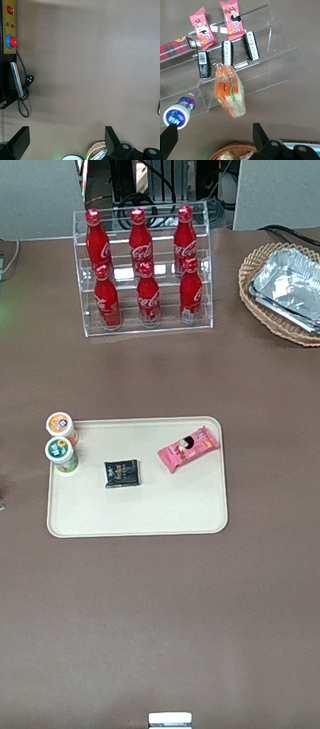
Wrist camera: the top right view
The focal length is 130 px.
For the next grasp on the sandwich near (230, 92), shift left or shift right? Answer in a sentence. For the sandwich near (230, 92), it's right.
How far is the sandwich near (230, 92) in front of your fingers, counting only the direction they point? Tell me briefly. Around 101 mm forward.
how far is the sandwich near (230, 92) off the gripper line vertically in the hand cam
Tell me briefly. About 17 mm up.
